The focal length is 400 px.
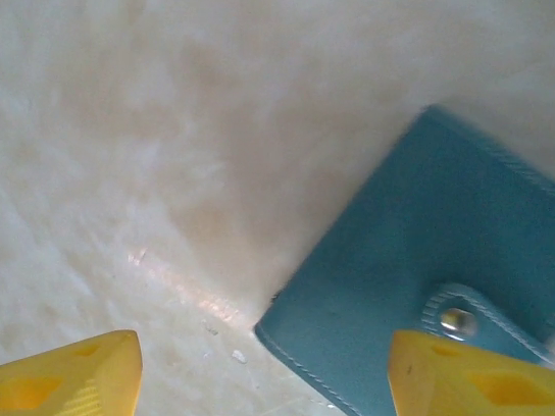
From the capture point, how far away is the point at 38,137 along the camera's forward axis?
0.186 m

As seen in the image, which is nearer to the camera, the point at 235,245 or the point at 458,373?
the point at 458,373

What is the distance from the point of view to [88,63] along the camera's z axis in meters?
0.178

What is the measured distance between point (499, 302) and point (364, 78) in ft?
0.299

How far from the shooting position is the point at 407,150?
139 millimetres

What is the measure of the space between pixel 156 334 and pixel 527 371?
0.483 feet

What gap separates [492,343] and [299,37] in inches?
5.07

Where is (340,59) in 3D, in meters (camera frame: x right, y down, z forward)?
(0.024, -0.057, 0.154)

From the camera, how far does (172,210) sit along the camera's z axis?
0.567 ft

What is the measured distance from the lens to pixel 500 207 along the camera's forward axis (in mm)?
131

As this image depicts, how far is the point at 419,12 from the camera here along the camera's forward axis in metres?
0.146

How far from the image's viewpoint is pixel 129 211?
0.583 ft

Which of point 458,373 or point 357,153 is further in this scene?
point 357,153

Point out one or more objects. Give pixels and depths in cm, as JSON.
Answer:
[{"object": "card holder", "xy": [447, 247], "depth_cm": 13.5}]

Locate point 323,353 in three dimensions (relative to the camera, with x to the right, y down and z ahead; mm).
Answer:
(17, 53, 147)

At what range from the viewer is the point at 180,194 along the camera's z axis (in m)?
0.172

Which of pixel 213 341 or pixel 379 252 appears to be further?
pixel 213 341

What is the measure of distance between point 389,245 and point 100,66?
5.74 inches
